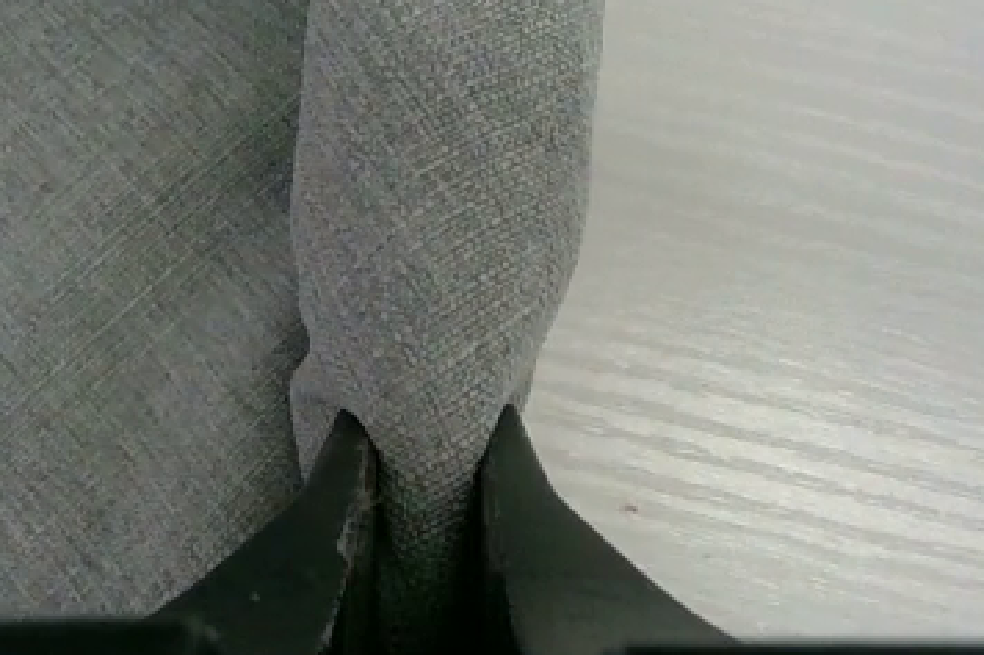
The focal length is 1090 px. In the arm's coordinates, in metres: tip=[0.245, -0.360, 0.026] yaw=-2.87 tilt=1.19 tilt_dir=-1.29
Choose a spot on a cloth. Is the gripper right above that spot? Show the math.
Cloth: pixel (233, 100)
Spot straight below the gripper: (428, 433)
Error right in the image: about -0.033 m
Error up in the image: about 0.058 m
Image right, in the arm's axes = (cos(yaw), sin(yaw)) = (cos(-2.87), sin(-2.87)) = (-0.963, -0.268)
Image up, in the arm's axes = (-sin(yaw), cos(yaw)) = (0.268, -0.963)
Move = error right * image right + error up * image up = -0.033 * (-0.963, -0.268) + 0.058 * (0.268, -0.963) = (0.047, -0.047) m
New position = tip + move = (0.245, -0.360) + (0.047, -0.047) = (0.292, -0.407) m
Length of the move = sqrt(0.047^2 + (-0.047)^2) = 0.066 m
Lined up (within 0.02 m)? 0.066 >= 0.02, so no
